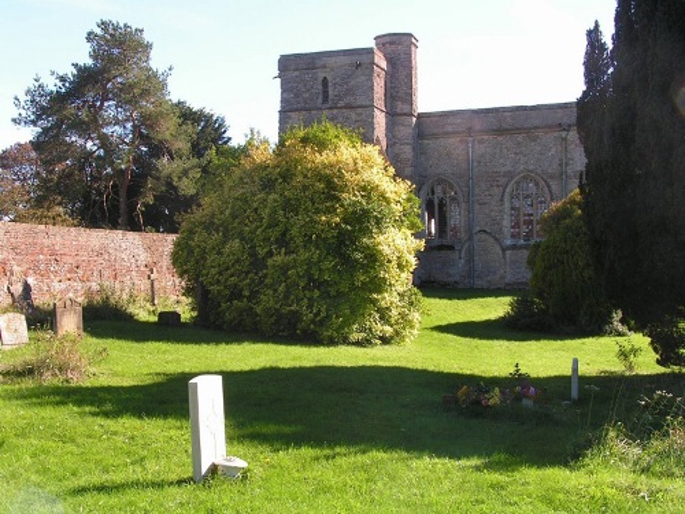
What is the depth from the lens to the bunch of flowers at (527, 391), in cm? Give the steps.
Edge pixels: (513, 391), (538, 391)
True size across the view ≈ 30.4 cm
Size in pixels = 538 − 513 = 25 px
Focal length ≈ 740 px
Depth = focal length × true size / size in pixels = 740 × 30.4 / 25 = 899.8 cm
